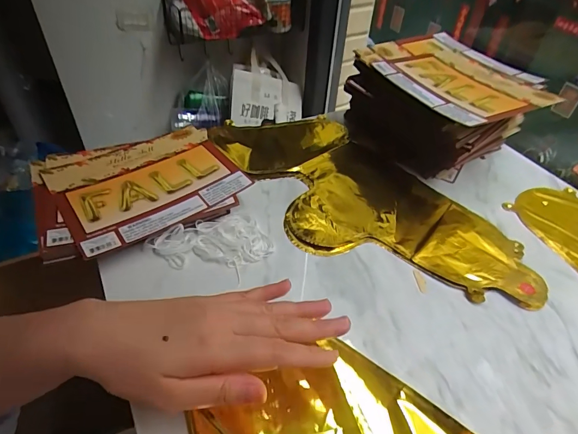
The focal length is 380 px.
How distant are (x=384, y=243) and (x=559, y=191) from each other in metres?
0.29

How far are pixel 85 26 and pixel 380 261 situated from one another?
0.95 meters

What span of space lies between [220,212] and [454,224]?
27.8cm

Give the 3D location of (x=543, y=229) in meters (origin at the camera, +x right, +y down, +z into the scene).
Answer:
(0.316, 0.015, 0.463)

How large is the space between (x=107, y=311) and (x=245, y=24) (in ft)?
2.73

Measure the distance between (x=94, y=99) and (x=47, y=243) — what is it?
3.101 ft

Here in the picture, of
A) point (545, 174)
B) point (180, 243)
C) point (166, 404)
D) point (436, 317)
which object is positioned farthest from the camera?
point (545, 174)

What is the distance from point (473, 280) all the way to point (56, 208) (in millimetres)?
448

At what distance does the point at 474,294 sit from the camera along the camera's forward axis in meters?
0.38

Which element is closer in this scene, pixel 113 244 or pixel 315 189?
pixel 113 244

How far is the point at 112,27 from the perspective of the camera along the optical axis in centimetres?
89.7

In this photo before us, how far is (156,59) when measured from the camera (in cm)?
96.5

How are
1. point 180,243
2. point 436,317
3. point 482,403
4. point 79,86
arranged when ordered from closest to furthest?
point 482,403 < point 436,317 < point 180,243 < point 79,86

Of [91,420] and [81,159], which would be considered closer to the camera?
[81,159]

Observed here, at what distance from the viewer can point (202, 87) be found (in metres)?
1.01

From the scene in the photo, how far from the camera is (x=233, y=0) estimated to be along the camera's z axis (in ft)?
2.79

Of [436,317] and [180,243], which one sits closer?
[436,317]

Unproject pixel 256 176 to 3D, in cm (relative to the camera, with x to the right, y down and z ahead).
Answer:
(-4.4, -5.5, 50.6)

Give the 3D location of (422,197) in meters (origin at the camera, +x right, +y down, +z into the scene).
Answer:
(0.176, -0.026, 0.495)

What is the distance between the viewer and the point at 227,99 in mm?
1052

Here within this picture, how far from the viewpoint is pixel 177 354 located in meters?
0.24

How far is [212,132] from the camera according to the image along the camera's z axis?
0.54m

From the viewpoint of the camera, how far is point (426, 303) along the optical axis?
375mm
